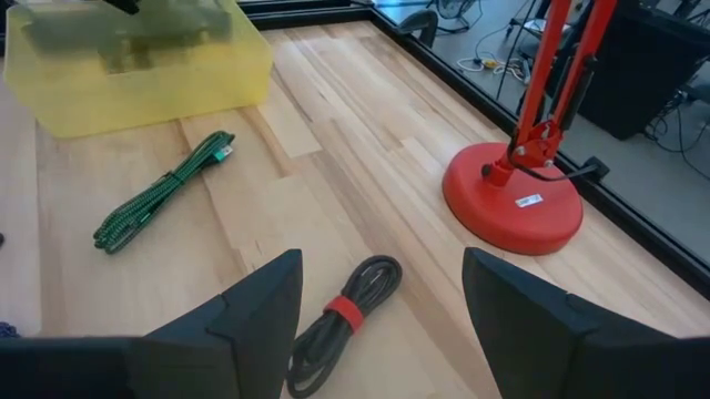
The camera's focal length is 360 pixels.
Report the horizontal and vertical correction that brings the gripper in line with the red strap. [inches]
Translate 0.8 in to the left and 4.2 in down.
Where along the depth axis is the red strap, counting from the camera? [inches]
Depth: 10.3 in.
